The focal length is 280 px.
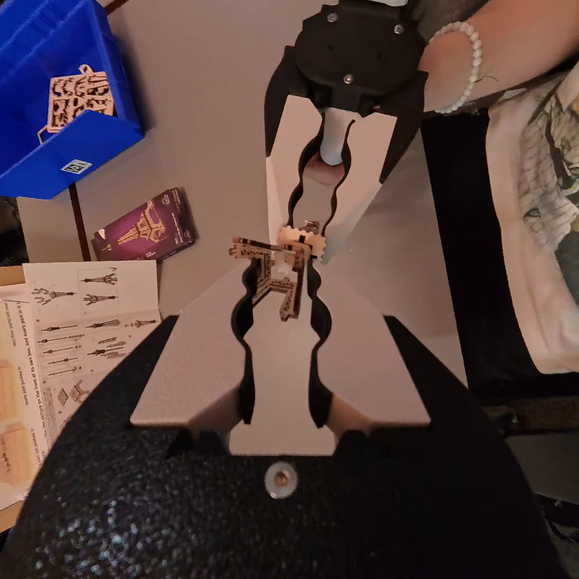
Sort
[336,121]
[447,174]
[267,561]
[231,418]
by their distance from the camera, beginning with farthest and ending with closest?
[447,174]
[336,121]
[231,418]
[267,561]

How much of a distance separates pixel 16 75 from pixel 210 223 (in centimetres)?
45.4

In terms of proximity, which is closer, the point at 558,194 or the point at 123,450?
the point at 123,450

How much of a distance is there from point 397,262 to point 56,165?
0.555m

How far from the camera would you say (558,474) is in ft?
1.115

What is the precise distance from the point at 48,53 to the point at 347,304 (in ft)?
2.270

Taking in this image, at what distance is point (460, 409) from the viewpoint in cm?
6.7

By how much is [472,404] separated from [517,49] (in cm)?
33.9

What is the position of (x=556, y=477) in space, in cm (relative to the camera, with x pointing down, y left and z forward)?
(22.9, -32.3, 34.0)

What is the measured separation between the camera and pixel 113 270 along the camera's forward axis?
1.383 feet

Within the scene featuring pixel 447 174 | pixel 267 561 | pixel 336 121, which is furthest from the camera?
pixel 447 174

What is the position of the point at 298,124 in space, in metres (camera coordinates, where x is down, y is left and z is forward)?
(-0.100, -0.005, 0.167)

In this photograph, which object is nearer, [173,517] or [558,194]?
[173,517]

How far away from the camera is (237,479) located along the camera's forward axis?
4.9 centimetres

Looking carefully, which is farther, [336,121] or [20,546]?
[336,121]

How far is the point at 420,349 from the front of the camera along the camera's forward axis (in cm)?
8.4

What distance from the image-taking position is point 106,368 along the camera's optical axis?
0.423 metres

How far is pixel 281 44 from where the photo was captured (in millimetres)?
377

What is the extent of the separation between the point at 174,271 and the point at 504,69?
47.3cm

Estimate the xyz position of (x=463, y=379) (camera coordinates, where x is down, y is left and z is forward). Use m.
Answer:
(0.109, -0.210, 0.338)

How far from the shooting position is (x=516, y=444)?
0.357 meters

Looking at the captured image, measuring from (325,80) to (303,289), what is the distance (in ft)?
0.850

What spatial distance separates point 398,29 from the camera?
166mm
